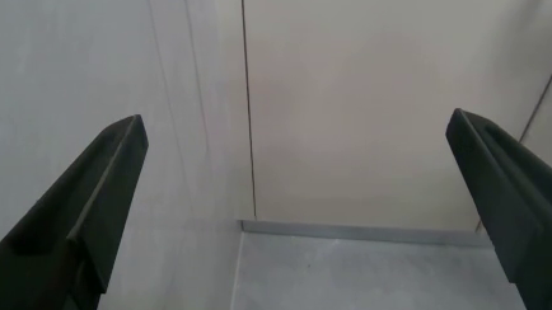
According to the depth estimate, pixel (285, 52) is 53.6 cm from the camera.
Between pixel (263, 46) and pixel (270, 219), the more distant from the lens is pixel (270, 219).
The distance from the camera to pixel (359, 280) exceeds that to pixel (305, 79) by 22.9 cm.
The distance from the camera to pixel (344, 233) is 83.6 cm.
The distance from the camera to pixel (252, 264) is 80.5 cm.
